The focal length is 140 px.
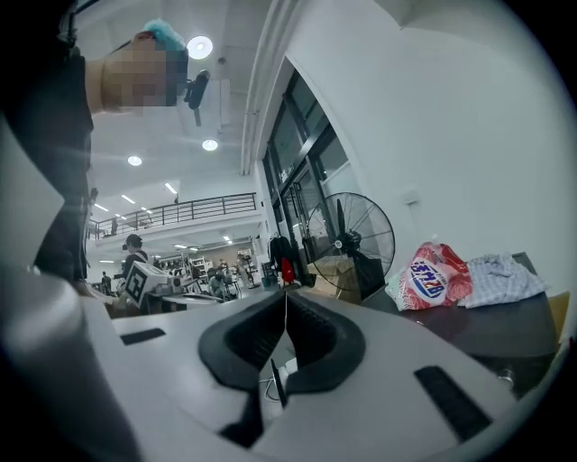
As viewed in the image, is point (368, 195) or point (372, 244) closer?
point (372, 244)

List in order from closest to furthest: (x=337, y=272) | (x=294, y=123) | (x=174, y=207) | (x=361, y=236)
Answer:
(x=361, y=236) → (x=337, y=272) → (x=294, y=123) → (x=174, y=207)

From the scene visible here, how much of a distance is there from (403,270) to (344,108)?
1.513 meters

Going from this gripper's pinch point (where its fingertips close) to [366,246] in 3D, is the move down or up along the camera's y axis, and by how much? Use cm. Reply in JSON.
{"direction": "down", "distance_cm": 9.8}

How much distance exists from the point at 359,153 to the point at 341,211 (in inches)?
23.60

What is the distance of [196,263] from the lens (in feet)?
13.715

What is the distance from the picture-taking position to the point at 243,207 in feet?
17.076

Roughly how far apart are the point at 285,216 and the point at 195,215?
3.602m

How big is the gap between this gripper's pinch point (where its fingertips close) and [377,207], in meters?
0.940

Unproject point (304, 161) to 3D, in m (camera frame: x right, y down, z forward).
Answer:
(0.313, -1.257, 2.488)

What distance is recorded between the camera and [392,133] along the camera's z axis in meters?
0.747

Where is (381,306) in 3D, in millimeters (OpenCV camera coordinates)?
(335, 285, 389)

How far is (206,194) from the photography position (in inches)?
192.60

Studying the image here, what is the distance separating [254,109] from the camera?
3.017 metres

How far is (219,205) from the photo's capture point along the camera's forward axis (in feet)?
16.403

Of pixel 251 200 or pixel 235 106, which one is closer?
pixel 235 106

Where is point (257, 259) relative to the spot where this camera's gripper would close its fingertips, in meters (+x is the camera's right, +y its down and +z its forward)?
(-1.113, 1.140, 4.696)

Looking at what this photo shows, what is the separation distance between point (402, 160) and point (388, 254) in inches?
26.85

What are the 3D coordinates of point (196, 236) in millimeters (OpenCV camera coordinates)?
(-3443, 384, 4518)

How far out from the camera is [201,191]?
4844 millimetres

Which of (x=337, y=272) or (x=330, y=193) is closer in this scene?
(x=337, y=272)

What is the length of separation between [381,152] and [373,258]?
82.6cm

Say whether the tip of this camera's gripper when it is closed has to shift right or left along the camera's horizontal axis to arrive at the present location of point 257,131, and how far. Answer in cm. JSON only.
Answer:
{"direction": "left", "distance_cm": 96.9}

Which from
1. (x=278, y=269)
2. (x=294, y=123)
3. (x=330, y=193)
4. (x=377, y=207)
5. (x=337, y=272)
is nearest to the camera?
(x=377, y=207)

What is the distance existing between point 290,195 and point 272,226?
156.9cm

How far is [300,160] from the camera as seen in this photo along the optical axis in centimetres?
249.8

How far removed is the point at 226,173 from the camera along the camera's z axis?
5343 mm
